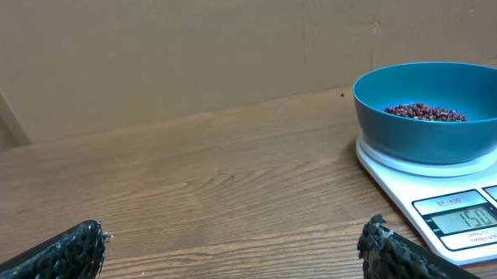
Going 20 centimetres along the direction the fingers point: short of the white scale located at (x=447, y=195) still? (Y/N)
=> N
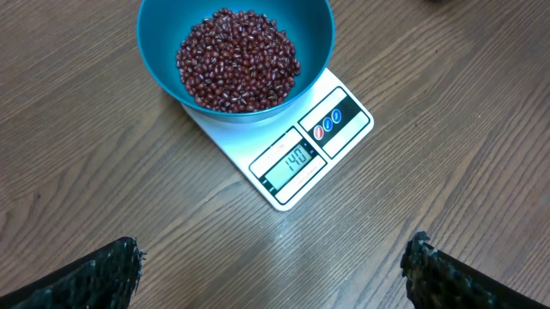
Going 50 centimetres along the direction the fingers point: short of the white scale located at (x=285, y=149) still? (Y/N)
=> N
